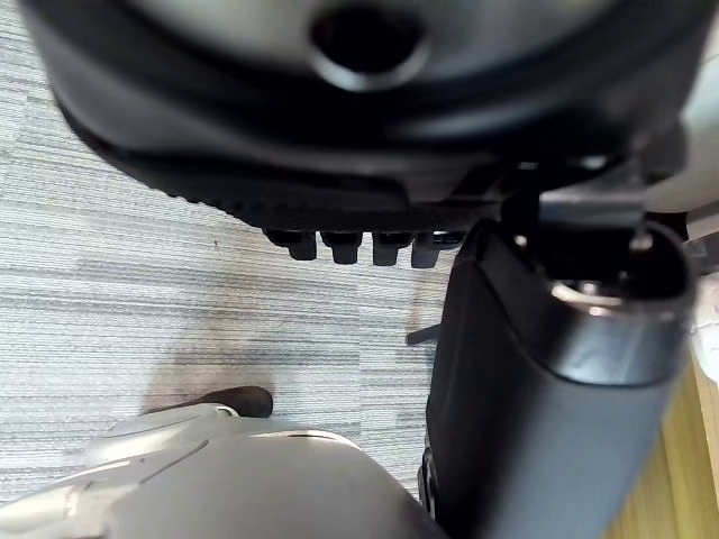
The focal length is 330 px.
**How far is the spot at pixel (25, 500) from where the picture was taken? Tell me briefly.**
4.1 inches.

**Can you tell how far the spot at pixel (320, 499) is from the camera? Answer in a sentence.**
I'd estimate 3.1 inches.

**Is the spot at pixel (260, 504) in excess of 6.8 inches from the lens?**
No.

